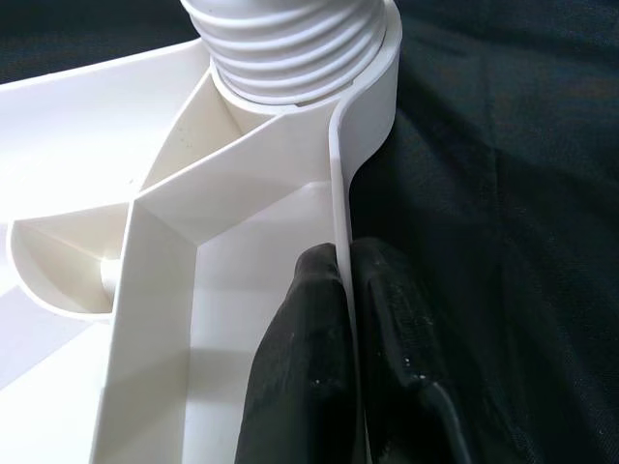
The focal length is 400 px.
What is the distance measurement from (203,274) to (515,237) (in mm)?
110

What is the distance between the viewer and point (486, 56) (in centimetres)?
15.5

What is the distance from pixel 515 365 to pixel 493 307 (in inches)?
0.67

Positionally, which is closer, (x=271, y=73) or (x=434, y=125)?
(x=271, y=73)

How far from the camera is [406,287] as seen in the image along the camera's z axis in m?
0.067

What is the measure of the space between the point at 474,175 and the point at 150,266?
0.376ft

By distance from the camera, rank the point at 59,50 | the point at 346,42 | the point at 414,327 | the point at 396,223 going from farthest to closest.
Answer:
1. the point at 59,50
2. the point at 396,223
3. the point at 346,42
4. the point at 414,327

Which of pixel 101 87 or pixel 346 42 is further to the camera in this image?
pixel 101 87

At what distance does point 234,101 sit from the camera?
131 mm

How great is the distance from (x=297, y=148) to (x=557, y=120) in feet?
0.299

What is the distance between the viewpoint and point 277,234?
5.85 inches

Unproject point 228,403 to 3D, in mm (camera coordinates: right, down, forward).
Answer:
(-27, 55, 125)

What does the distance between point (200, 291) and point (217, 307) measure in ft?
0.035

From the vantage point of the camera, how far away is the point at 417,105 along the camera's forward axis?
0.154m

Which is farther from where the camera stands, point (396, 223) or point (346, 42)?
point (396, 223)

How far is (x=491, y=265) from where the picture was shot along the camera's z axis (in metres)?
0.123

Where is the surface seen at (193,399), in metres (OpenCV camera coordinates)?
(-0.039, 0.055, 0.128)

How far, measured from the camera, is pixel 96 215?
0.145 metres

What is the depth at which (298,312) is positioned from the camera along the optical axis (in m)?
0.065

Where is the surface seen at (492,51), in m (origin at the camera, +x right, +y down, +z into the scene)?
(0.071, -0.071, 0.155)

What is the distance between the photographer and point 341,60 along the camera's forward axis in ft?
0.350

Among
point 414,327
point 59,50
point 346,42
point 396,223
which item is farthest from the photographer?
point 59,50

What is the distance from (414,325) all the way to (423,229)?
0.080 m
